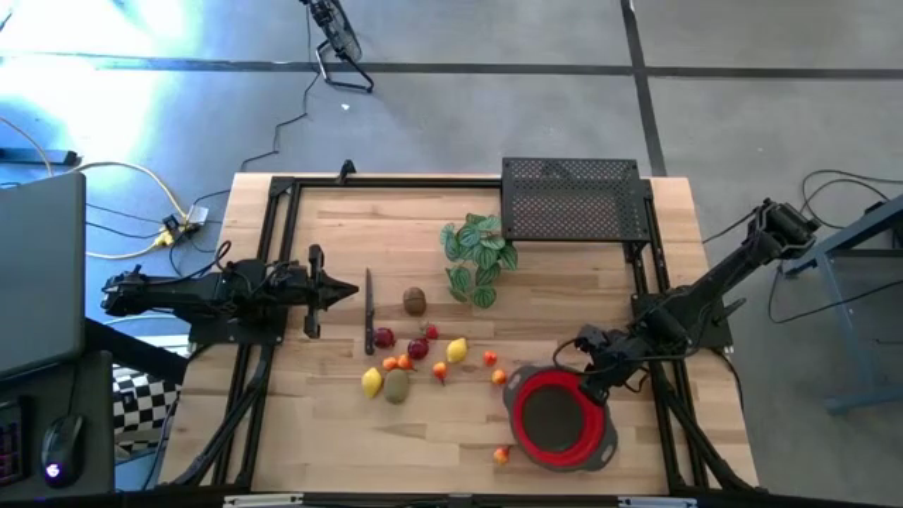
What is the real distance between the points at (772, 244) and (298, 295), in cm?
79.5
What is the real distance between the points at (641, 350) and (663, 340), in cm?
4.5
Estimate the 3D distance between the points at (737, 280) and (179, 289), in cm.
98.0
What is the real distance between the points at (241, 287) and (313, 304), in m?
0.13
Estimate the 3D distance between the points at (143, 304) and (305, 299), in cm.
35.5
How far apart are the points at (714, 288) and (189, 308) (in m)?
0.98
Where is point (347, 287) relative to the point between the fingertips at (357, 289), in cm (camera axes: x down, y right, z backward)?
-0.6, -1.8, 0.8
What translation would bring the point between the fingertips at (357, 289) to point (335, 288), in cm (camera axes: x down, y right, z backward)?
-0.3, -4.4, 0.2
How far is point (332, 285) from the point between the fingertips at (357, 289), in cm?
5.0
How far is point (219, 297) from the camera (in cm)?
84.7
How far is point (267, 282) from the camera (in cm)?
82.1
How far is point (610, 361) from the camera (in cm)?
73.8
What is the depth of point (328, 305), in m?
0.90
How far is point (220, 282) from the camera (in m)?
0.86
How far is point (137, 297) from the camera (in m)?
0.86
